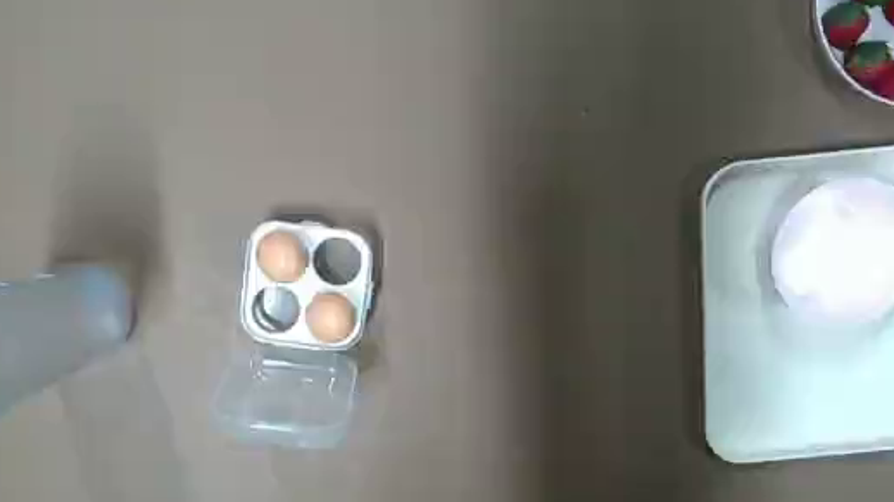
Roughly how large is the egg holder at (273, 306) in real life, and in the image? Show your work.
Real span ≈ 10.8 cm
Edges: (244, 279), (371, 292)
Span in pixels = √((371 − 244)² + (292 − 279)²) = 128 px
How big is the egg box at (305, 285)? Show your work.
Real span ≈ 10.8 cm
Edges: (244, 279), (371, 292)
Span in pixels = √((371 − 244)² + (292 − 279)²) = 128 px
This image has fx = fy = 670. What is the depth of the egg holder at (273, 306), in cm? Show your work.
Depth = focal length × real span / span in pixels = 670 × 10.8 / 128 = 56.5 cm
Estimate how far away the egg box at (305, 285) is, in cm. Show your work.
Depth = focal length × real span / span in pixels = 670 × 10.8 / 128 = 56.5 cm
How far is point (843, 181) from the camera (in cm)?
55.7
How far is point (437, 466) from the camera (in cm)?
61.9
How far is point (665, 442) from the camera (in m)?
0.612
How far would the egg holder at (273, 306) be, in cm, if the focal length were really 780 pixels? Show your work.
Depth = focal length × real span / span in pixels = 780 × 10.8 / 128 = 65.8 cm
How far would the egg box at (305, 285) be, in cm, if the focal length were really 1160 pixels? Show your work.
Depth = focal length × real span / span in pixels = 1160 × 10.8 / 128 = 97.9 cm
